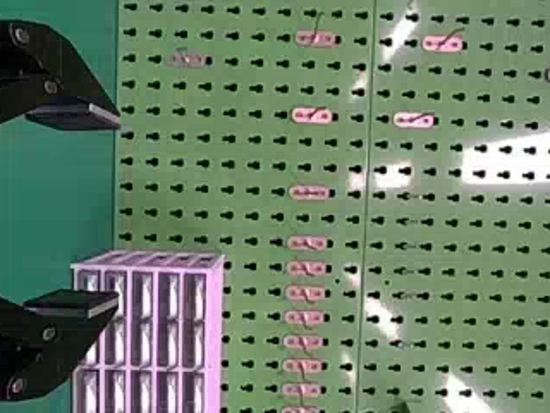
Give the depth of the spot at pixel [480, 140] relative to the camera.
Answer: ~73.0 centimeters
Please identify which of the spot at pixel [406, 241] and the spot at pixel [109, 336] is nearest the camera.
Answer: The spot at pixel [109, 336]
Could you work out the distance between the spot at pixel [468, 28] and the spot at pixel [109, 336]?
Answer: ~86.0 centimeters
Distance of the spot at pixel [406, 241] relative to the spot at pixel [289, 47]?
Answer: ~44.4 centimeters
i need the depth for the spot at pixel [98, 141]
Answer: ~73.2 centimeters
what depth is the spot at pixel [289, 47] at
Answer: ~72.0 centimeters
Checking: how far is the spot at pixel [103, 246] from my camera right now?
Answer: ~74.0 centimeters
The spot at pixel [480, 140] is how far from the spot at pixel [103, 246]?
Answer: ~77.8 centimeters
